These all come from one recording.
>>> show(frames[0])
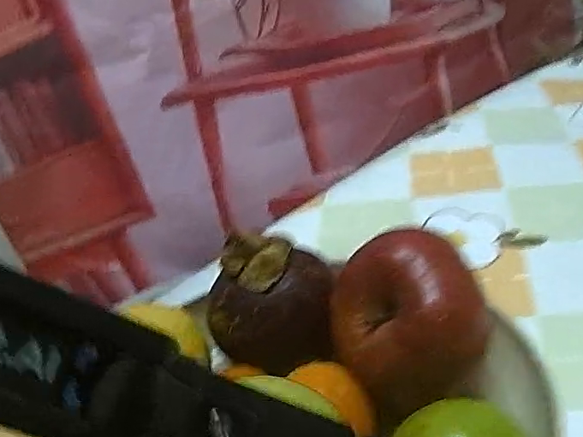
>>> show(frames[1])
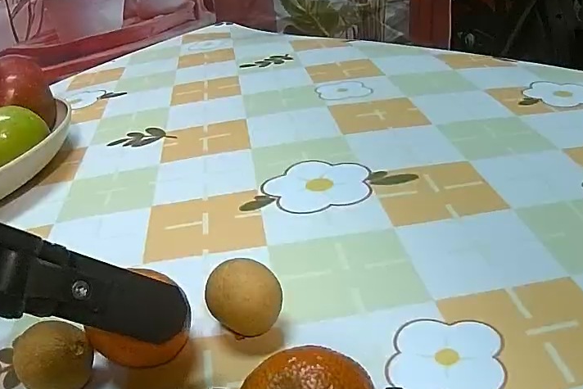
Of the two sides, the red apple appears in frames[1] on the left.
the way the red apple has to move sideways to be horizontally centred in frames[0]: left.
